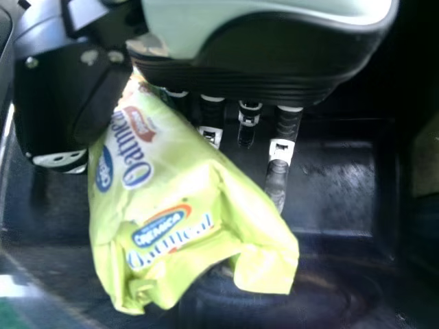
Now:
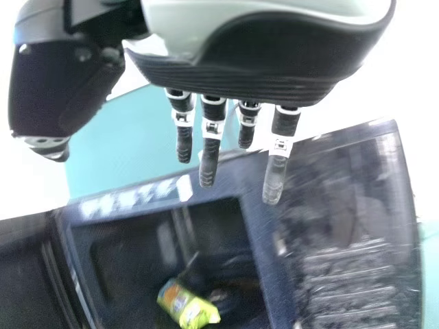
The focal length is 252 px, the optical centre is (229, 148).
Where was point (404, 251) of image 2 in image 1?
out of view
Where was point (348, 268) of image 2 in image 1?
out of view
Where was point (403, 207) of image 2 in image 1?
out of view
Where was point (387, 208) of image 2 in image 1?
out of view
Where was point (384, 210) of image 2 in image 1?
out of view
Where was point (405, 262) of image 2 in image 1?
out of view
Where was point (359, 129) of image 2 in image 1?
out of view
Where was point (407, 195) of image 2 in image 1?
out of view
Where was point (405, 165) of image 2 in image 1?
out of view
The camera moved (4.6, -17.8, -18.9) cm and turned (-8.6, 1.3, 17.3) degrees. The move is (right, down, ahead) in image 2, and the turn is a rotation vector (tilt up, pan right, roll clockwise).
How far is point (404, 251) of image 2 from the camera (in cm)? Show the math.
Match in image 1: out of view, so can't triangulate
Estimated depth ≈ 14.5 cm
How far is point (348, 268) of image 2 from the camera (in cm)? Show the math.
Match in image 1: out of view, so can't triangulate
Estimated depth ≈ 16.2 cm
